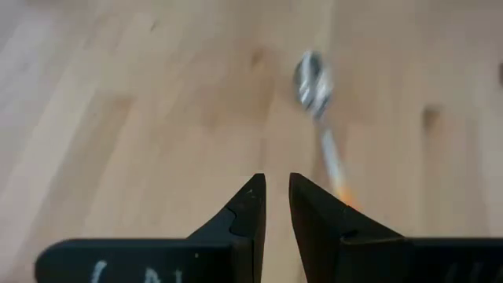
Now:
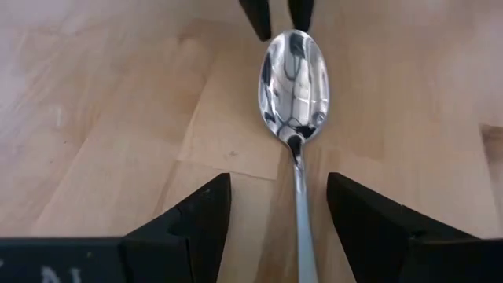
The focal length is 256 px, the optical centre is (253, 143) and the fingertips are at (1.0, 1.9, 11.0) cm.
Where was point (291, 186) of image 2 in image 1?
[318, 142]
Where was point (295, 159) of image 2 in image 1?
[319, 121]
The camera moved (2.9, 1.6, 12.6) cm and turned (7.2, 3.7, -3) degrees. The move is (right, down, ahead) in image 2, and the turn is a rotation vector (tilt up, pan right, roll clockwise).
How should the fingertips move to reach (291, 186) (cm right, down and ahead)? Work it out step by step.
Match in image 1: (318, 142)
Lens distortion: small, but the parallax is too slight for a reliable depth
Estimated depth ≈ 10.0 cm
Right of the camera = (x − centre x) × depth / focal length = (291 − 253) × 10.0 / 256 = 1.5 cm
Down from the camera = (y − centre y) × depth / focal length = (186 − 143) × 10.0 / 256 = 1.7 cm
Offset = (right, down, depth) − fingertips = (1.5, 1.7, 10.0) − (1.0, 1.9, 11.0) = (0.5, -0.2, -1.0) cm
Between the fingers? yes
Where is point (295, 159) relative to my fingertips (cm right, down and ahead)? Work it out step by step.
Match in image 1: (319, 121)
Lens distortion: small
Corrected for the turn = (319, 121) rotated by (-7.2, -3.7, 3) degrees = (302, 156)
Parallax in x = 302 − 295 = 7 px, too small to triangulate
Estimated depth ≈ 10.3 cm
Right of the camera = (x − centre x) × depth / focal length = (295 − 253) × 10.3 / 256 = 1.7 cm
Down from the camera = (y − centre y) × depth / focal length = (159 − 143) × 10.3 / 256 = 0.6 cm
Offset = (right, down, depth) − fingertips = (1.7, 0.6, 10.3) − (1.0, 1.9, 11.0) = (0.7, -1.3, -0.7) cm
Between the fingers? maybe
